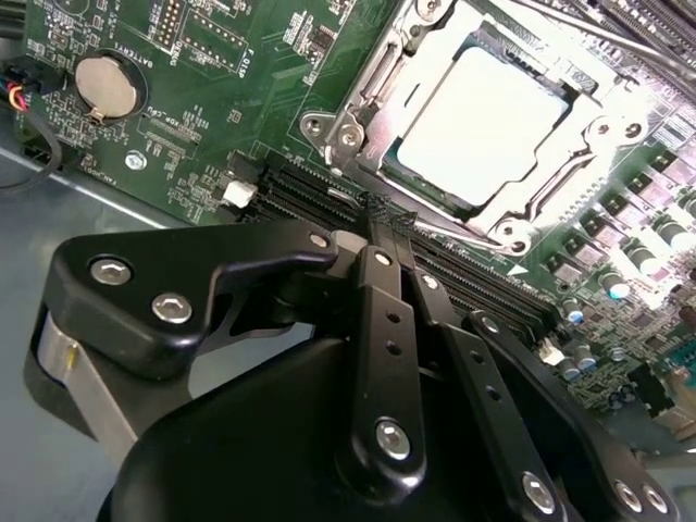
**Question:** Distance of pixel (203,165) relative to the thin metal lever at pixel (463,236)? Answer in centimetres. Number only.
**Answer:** 10.4

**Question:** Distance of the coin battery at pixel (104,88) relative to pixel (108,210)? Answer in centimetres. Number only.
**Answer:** 4.5

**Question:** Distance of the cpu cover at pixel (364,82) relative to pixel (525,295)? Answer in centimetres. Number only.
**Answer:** 11.2

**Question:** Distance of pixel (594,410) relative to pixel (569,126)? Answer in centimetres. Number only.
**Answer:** 16.7

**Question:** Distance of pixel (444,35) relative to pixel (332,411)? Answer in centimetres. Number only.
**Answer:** 11.1

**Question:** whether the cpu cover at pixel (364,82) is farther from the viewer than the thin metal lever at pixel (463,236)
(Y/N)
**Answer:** N

